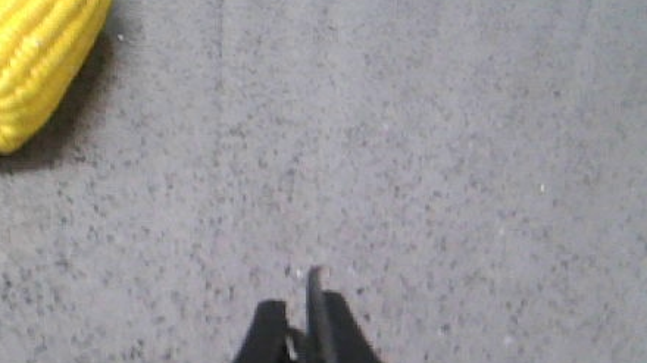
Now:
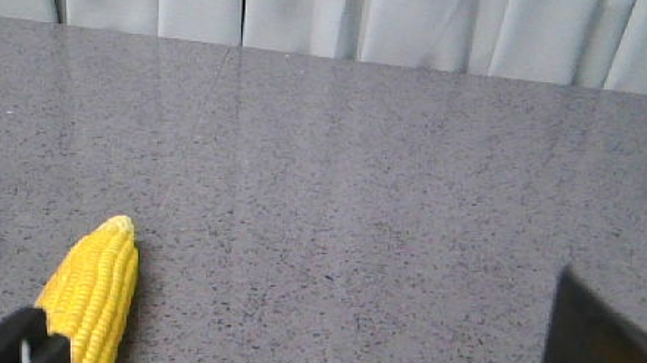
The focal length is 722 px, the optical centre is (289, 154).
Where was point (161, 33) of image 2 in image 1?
out of view
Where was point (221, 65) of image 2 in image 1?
out of view
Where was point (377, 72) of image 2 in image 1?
out of view
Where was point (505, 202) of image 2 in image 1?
out of view
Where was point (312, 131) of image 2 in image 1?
out of view
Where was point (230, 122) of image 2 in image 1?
out of view
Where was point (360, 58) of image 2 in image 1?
out of view
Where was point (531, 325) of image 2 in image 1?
[563, 65]
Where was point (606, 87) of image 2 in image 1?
out of view
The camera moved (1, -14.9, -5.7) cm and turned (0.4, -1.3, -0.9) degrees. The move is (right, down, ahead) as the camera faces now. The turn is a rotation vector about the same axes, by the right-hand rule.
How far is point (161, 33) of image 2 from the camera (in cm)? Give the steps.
Match in image 1: out of view, so can't triangulate
Estimated depth ≈ 78.9 cm
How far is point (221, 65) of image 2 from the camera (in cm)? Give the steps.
Match in image 1: out of view, so can't triangulate
Estimated depth ≈ 73.9 cm
